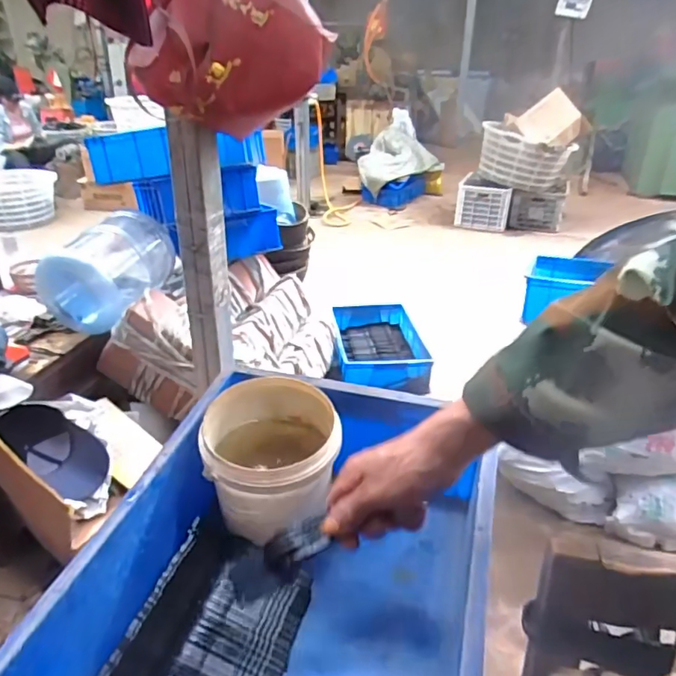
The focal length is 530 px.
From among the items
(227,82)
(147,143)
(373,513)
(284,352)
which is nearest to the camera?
(373,513)

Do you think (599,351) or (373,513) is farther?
(373,513)

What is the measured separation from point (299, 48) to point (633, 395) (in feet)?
2.977

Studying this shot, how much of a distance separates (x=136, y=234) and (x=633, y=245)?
161.2cm

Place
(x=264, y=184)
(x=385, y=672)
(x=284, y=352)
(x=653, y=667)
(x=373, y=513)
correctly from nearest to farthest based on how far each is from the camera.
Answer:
(x=653, y=667), (x=373, y=513), (x=385, y=672), (x=284, y=352), (x=264, y=184)

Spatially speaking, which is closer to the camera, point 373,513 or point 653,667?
point 653,667

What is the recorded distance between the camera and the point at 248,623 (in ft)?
1.799

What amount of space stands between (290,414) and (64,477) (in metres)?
0.826

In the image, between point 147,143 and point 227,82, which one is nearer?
point 227,82

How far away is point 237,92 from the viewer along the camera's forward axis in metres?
1.011

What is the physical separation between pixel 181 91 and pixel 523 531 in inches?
56.16

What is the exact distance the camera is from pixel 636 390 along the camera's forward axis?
0.385 metres

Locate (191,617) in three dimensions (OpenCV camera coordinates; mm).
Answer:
(-152, 287, 550)

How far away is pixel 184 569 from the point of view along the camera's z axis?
1.944 ft

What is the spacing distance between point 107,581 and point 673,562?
0.453 meters

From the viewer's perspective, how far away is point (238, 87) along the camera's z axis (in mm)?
1003

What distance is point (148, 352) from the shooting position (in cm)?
154.7

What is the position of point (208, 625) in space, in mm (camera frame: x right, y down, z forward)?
(-131, 288, 538)

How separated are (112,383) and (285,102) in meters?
1.062

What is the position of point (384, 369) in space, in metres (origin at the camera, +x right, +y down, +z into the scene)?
(0.174, 0.119, 2.084)

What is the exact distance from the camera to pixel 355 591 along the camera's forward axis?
58.0 cm

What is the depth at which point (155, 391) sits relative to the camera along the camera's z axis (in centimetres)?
164.0

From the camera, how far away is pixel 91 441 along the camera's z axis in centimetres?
129.3
